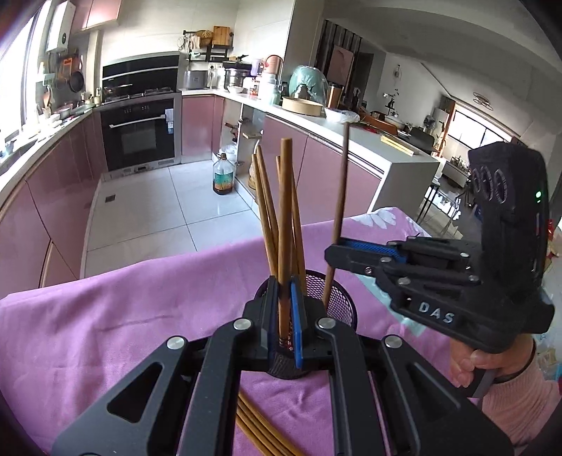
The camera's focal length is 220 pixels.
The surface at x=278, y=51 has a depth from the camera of 1.30 m.
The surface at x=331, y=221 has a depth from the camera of 0.43 m.
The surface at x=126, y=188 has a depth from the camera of 1.59 m.
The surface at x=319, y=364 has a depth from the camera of 0.07 m.
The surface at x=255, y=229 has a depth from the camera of 1.50 m.
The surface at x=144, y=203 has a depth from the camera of 1.49 m.
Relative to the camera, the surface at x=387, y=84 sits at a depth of 3.40 m.
